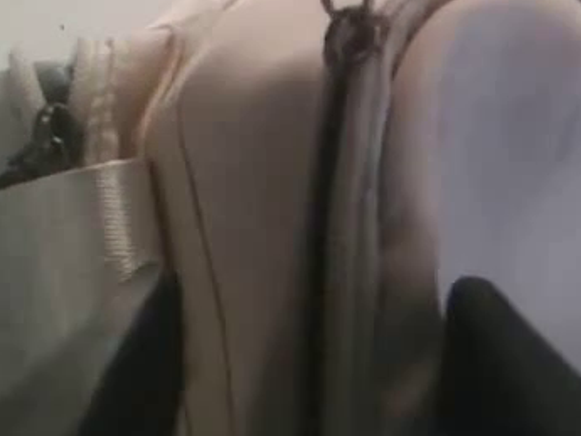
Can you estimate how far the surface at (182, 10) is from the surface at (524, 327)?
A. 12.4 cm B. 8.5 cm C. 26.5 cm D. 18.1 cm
C. 26.5 cm
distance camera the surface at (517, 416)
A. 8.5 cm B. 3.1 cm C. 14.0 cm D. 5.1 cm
A. 8.5 cm
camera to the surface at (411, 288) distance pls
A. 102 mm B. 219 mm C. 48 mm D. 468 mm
A. 102 mm
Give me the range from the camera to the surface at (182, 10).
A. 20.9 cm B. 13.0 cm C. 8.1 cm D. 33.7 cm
D. 33.7 cm
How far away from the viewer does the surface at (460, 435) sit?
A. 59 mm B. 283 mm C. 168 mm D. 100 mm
D. 100 mm
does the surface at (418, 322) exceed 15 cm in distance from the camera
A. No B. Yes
A. No
